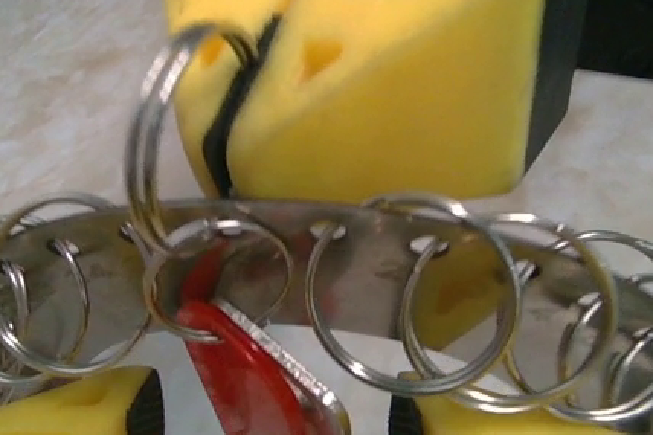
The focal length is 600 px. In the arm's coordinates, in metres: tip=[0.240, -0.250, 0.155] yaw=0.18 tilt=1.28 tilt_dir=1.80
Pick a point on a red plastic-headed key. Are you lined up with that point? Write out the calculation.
Red plastic-headed key: at (258, 412)
Going straight down, the gripper lands at: (275, 399)
Offset right in the image ≈ 0.000 m
Offset up in the image ≈ -0.006 m
Image right, in the arm's axes = (cos(yaw), sin(yaw)) = (cos(0.18), sin(0.18)) = (0.984, 0.179)
Image up, in the arm's axes = (-sin(yaw), cos(yaw)) = (-0.179, 0.984)
Move = offset right × image right + offset up × image up = 0.000 × (0.984, 0.179) + (-0.006) × (-0.179, 0.984) = (0.001, -0.006) m
Goal = tip + move = (0.240, -0.250) + (0.001, -0.006) = (0.241, -0.256) m
Length of the move = √(0.001² + (-0.006)²) = 0.006 m
Lined up (within 0.02 m)? 0.006 < 0.02, so yes
